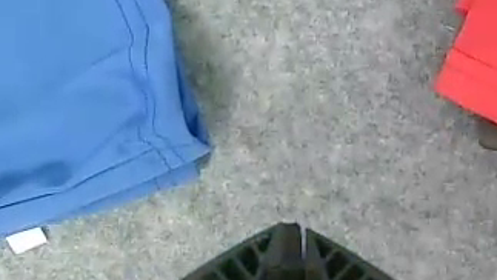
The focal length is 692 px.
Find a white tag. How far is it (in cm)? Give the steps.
Position in the image: (27, 242)
Endpoints: (9, 246), (46, 234)
Apparent span = √((46 − 9)² + (246 − 234)²) = 39 px
Actual span ≈ 1.6 cm
Distance = focal length × actual span ÷ apparent span = 692 × 1.6 ÷ 39 = 28.4 cm
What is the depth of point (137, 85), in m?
0.267
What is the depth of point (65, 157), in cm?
27.1
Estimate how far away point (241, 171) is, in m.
0.285
